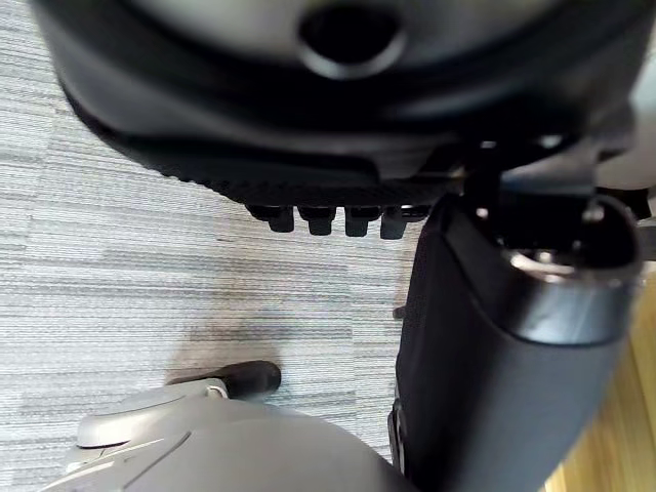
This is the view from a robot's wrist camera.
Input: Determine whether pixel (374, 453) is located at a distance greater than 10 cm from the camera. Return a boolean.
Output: false
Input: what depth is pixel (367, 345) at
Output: 60.7 cm
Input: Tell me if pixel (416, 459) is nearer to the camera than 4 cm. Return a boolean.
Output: false
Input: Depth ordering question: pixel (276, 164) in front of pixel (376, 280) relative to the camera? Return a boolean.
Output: true
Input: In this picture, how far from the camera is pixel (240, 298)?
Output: 55.1 cm
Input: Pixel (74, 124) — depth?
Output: 52.4 cm
